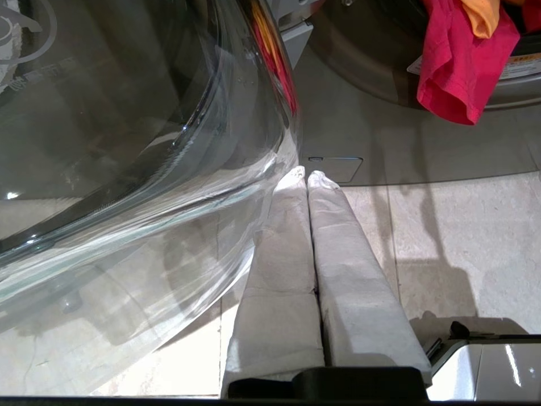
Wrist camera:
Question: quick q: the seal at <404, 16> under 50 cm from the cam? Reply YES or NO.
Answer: YES

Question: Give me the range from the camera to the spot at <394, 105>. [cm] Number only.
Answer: 46.0

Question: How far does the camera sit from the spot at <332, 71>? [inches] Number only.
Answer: 15.4

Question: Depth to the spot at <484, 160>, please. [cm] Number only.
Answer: 66.0

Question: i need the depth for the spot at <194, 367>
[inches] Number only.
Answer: 26.2

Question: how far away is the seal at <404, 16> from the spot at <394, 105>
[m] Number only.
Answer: 0.114

